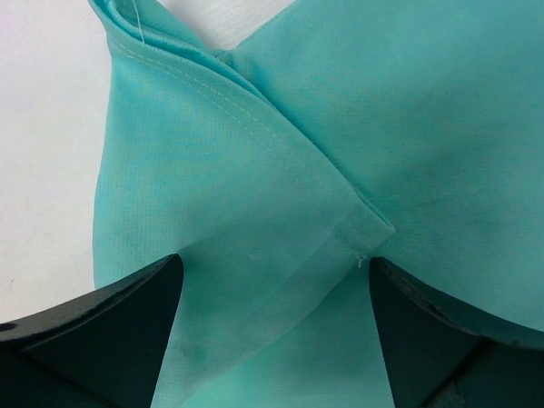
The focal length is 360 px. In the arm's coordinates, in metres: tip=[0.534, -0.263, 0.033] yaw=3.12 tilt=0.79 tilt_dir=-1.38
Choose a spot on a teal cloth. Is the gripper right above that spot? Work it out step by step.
Teal cloth: at (261, 159)
Where the gripper would land: (282, 258)
Offset right in the image: about -0.009 m
Offset up in the image: about 0.043 m
Image right, in the arm's axes = (cos(yaw), sin(yaw)) = (cos(3.12), sin(3.12)) = (-1.000, 0.022)
Image up, in the arm's axes = (-sin(yaw), cos(yaw)) = (-0.022, -1.000)
Move = offset right * image right + offset up * image up = -0.009 * (-1.000, 0.022) + 0.043 * (-0.022, -1.000) = (0.008, -0.043) m
Target = tip + move = (0.534, -0.263) + (0.008, -0.043) = (0.542, -0.306) m
Distance to move = sqrt(0.008^2 + (-0.043)^2) = 0.044 m
Lined up (within 0.02 m)? 0.044 >= 0.02, so no
